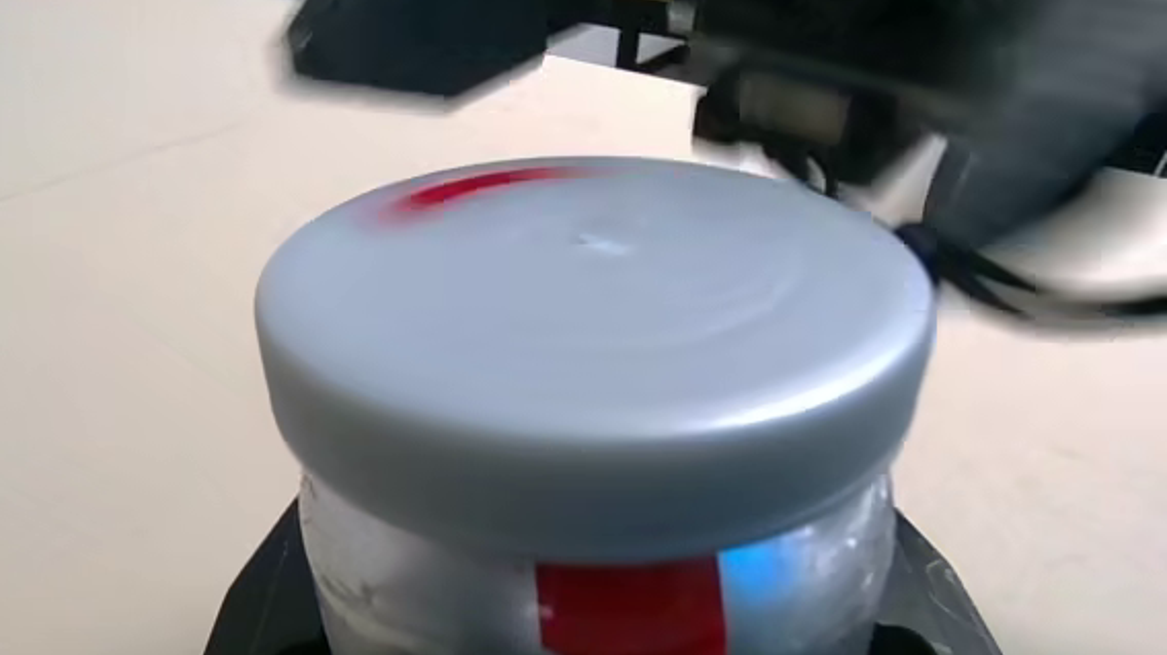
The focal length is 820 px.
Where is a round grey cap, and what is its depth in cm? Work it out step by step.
Position in the image: (553, 358)
Edges: (264, 359), (925, 359)
Size in pixels = 925 - 264 = 661 px
Real size ≈ 5.9 cm
Depth = focal length · real size / size in pixels = 820 · 5.9 / 661 = 7.3 cm
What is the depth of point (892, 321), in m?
0.07
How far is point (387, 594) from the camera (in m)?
0.07
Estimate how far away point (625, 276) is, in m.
0.08
